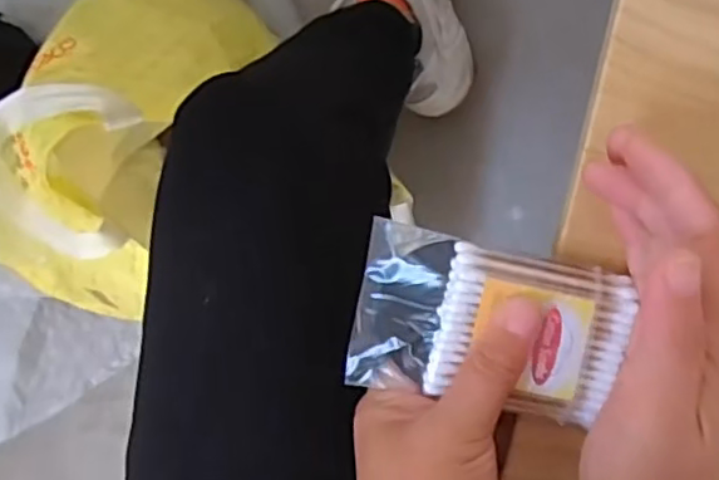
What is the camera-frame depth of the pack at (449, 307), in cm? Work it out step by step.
Edges: (359, 295), (627, 350)
True span across the view ~ 10.5 cm
Span in pixels = sqrt((627 - 359)**2 + (350 - 295)**2) = 274 px
Focal length ~ 750 px
Depth = focal length * true span / span in pixels = 750 * 10.5 / 274 = 28.7 cm
